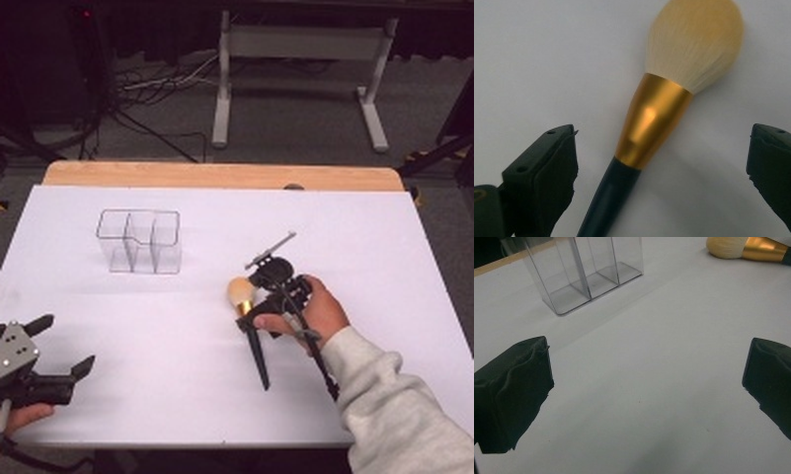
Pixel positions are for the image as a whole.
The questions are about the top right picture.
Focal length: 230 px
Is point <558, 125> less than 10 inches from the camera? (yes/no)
Yes.
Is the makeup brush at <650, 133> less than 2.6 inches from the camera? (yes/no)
No.
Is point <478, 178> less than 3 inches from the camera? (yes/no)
No.
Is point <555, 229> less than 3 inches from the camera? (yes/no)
No.
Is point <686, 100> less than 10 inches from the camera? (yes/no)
Yes.
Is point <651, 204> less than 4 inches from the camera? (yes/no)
No.
